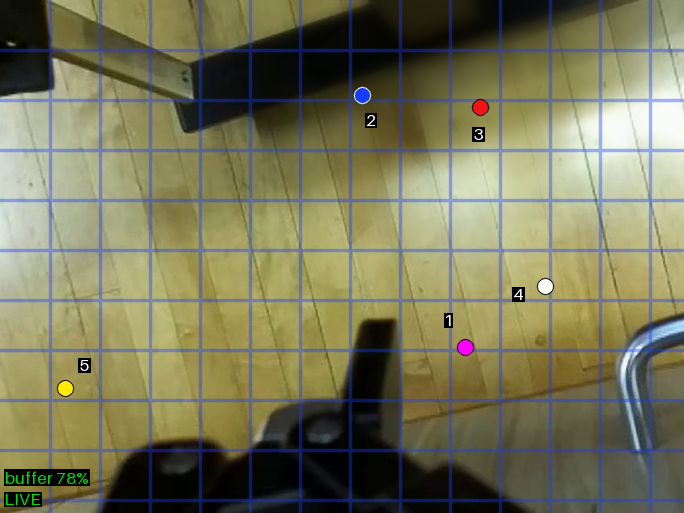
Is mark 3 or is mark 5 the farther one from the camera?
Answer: mark 5
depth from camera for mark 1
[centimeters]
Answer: 93.6
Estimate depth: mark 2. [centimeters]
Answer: 95.0
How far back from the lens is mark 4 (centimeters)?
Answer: 90.9
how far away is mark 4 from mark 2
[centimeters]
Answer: 30.5
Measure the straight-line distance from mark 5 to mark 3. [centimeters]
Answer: 61.1
